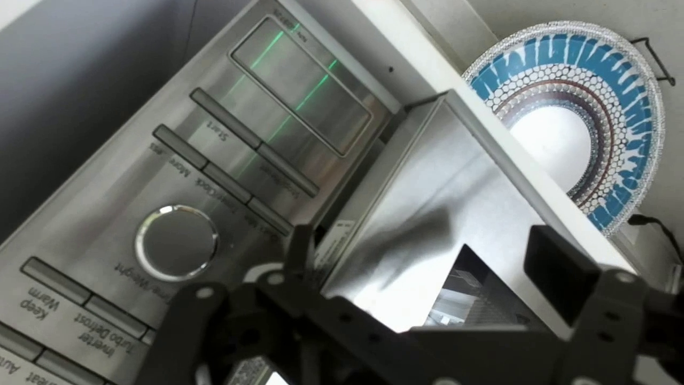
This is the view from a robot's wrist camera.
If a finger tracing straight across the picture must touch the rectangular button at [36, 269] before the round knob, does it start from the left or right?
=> left
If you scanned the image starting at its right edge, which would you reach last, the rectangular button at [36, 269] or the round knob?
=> the rectangular button
